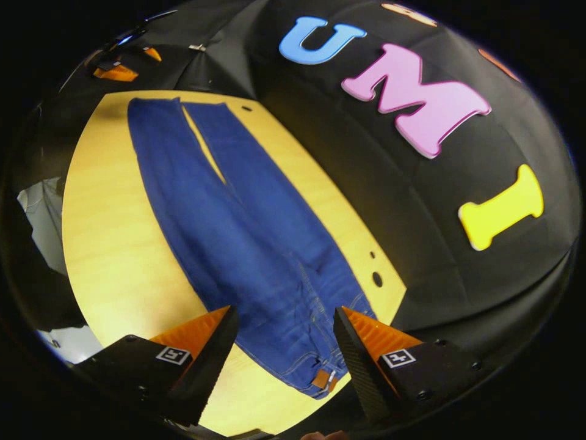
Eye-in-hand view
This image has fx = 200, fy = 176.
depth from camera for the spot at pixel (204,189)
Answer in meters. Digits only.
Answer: 0.347
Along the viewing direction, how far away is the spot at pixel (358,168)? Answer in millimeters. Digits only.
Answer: 546
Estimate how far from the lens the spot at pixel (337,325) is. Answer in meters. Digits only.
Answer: 0.124
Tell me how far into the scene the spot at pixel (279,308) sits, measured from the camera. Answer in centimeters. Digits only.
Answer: 28.3
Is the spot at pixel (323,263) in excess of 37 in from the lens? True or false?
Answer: false
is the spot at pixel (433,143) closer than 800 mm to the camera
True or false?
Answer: true
